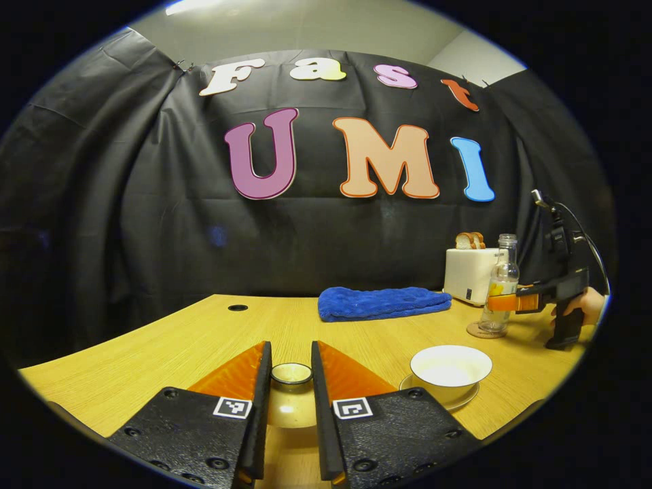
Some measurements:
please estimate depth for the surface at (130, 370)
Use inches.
Around 5.9 in.
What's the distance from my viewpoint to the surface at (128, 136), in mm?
Around 375 mm.
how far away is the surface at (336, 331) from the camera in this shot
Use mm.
Around 419 mm.
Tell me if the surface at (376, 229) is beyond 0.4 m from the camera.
Yep.
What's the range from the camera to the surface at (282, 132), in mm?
Around 545 mm.
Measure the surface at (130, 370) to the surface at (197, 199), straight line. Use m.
Around 0.623 m.
